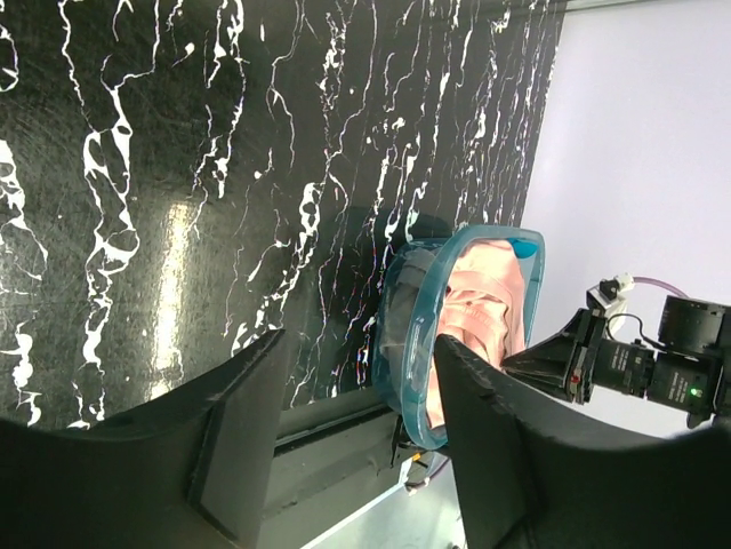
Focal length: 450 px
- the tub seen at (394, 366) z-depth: 462 mm
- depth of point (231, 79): 290 mm
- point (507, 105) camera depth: 670 mm
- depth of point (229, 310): 329 mm
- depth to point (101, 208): 243 mm
